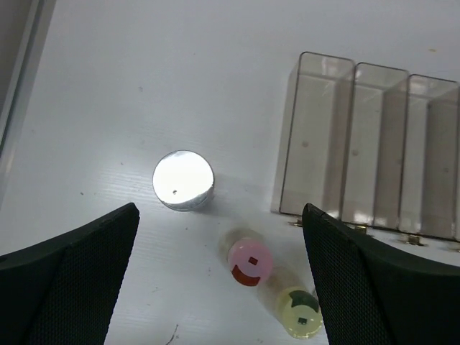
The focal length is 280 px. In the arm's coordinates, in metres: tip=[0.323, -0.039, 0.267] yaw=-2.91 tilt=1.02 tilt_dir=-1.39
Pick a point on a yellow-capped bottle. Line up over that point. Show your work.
Yellow-capped bottle: at (283, 294)
Where the gripper would land: (211, 210)
Error right in the picture: about 0.083 m
Error up in the picture: about -0.095 m
Picture right, in the arm's axes = (cos(yaw), sin(yaw)) = (cos(-2.91), sin(-2.91)) = (-0.973, -0.230)
Picture up, in the arm's axes = (-sin(yaw), cos(yaw)) = (0.230, -0.973)
Move = error right * picture right + error up * picture up = 0.083 * (-0.973, -0.230) + (-0.095) * (0.230, -0.973) = (-0.103, 0.073) m
New position = tip + move = (0.323, -0.039) + (-0.103, 0.073) = (0.220, 0.034) m
Distance to move = sqrt((-0.103)^2 + 0.073^2) = 0.126 m
Lined up before moving (within 0.02 m)? 0.126 >= 0.02, so no
